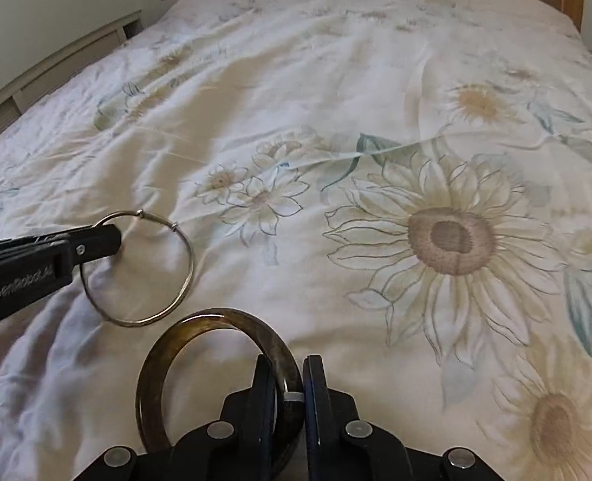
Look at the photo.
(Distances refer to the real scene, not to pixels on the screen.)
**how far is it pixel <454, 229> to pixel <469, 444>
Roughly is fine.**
11 cm

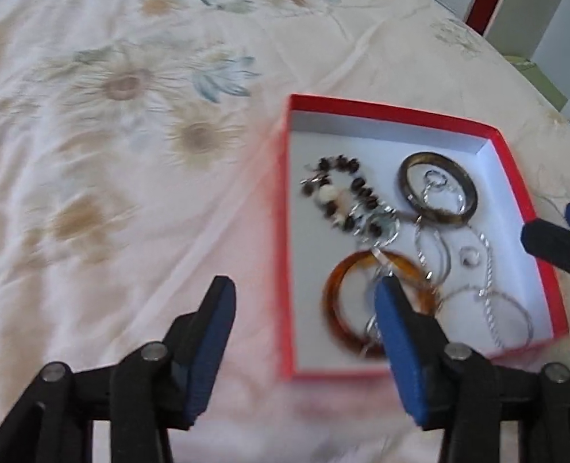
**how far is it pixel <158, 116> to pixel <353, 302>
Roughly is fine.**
22 cm

